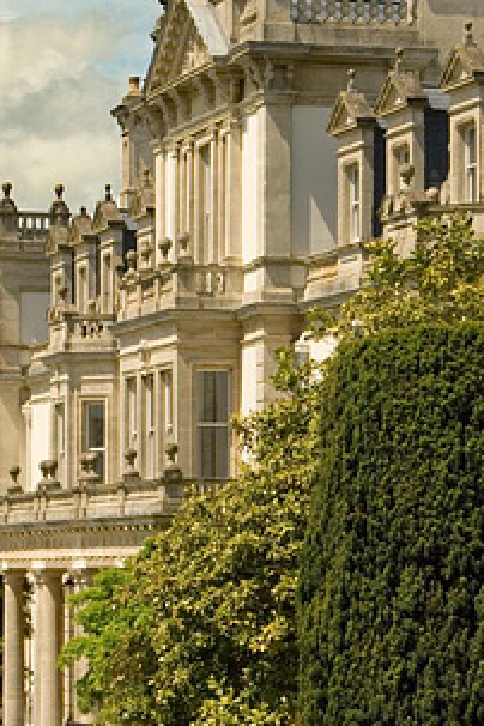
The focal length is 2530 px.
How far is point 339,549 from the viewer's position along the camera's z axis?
2196 centimetres

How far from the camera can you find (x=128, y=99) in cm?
7338

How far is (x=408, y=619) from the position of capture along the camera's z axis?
69.6 ft

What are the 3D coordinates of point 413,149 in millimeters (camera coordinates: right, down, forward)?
(3146, -3917, 46660)

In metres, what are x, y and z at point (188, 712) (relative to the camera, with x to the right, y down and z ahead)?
(-0.82, 5.31, 38.32)

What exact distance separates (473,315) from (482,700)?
16005mm

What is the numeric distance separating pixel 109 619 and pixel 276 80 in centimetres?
1217

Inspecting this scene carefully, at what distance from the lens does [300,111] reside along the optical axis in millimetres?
53595

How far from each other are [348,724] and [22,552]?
138 ft

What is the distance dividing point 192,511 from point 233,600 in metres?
2.94

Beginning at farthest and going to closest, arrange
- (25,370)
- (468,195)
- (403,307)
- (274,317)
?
1. (25,370)
2. (274,317)
3. (468,195)
4. (403,307)

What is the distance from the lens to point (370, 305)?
3738 cm

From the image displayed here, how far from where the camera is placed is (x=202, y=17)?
55.6 meters

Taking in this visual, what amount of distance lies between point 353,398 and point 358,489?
872 millimetres

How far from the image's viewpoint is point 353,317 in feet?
122

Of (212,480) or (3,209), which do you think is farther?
(3,209)

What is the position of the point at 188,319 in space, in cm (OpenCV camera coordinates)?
(-116, -93, 5436)

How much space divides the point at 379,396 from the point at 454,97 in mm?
23867

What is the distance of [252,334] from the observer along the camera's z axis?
53.5 meters

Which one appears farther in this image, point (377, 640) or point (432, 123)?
point (432, 123)

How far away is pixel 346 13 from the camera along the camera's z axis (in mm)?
54127

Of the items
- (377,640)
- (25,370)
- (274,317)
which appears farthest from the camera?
(25,370)

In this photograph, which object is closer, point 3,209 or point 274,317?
point 274,317
